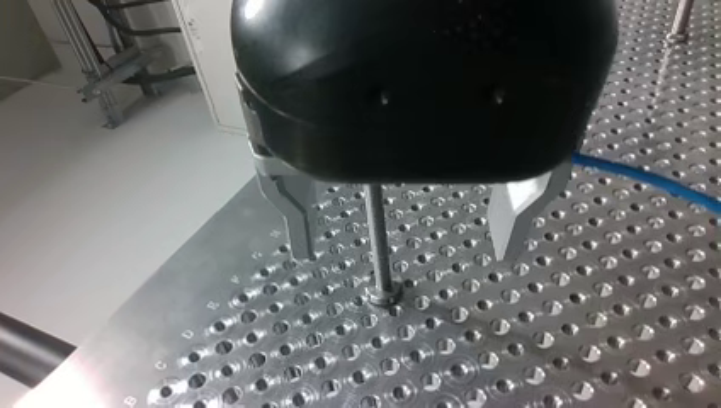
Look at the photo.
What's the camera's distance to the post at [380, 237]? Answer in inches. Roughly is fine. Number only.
10
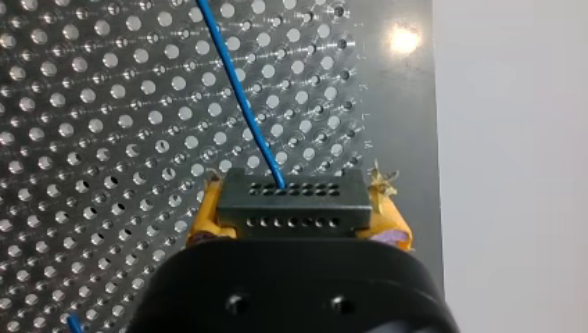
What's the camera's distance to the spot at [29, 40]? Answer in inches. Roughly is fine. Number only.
11
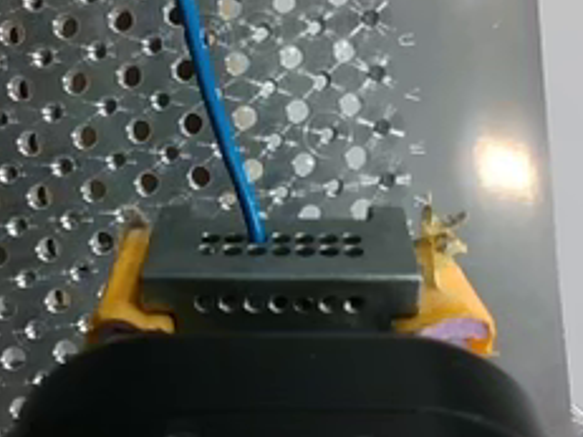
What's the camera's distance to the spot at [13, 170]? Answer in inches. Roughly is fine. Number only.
11
